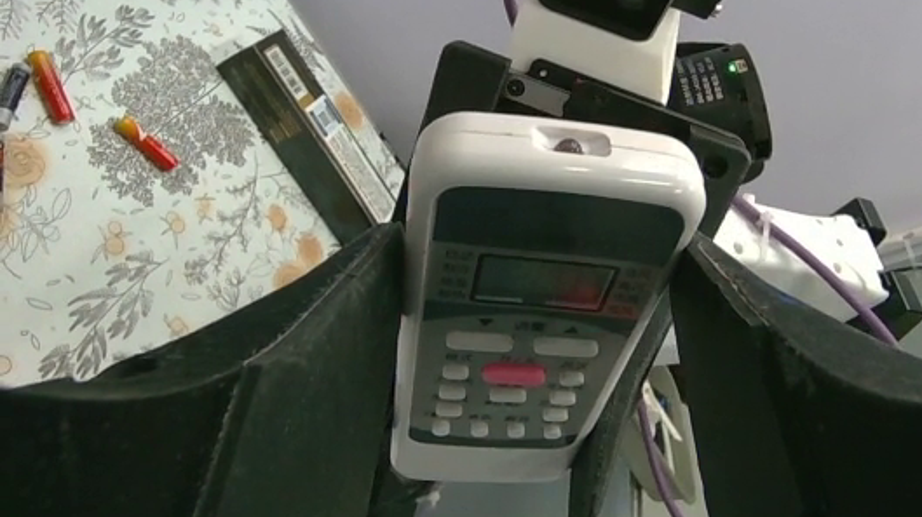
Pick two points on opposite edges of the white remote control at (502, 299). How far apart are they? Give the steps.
Actual size: about 5.0 cm
Endpoints: (407, 293), (652, 309)
Size in the image = sqrt((652 - 407)^2 + (309 - 293)^2) = 246 px
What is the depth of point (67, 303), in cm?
35.7
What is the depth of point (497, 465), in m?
0.187
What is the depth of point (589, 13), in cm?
22.3
